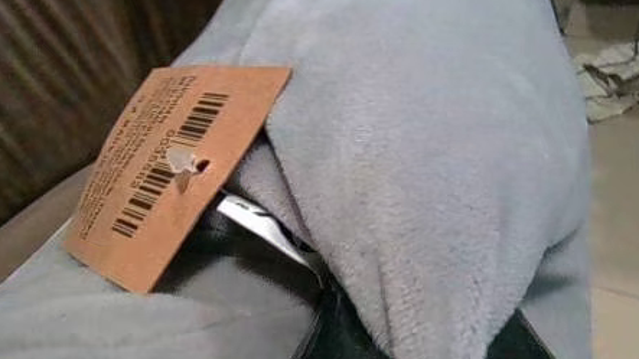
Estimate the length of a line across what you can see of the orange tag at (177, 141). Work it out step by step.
Physical span ~ 4.8 cm
Edges: (95, 268), (226, 67)
Span in pixels = sqrt((226 - 95)**2 + (268 - 67)**2) = 240 px
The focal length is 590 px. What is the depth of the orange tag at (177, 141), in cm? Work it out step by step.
Depth = focal length * physical span / span in pixels = 590 * 4.8 / 240 = 11.8 cm
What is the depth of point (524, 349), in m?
0.068
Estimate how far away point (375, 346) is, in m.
0.068
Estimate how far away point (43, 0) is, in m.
0.662
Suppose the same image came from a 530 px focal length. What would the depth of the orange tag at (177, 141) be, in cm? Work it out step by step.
Depth = focal length * physical span / span in pixels = 530 * 4.8 / 240 = 10.6 cm
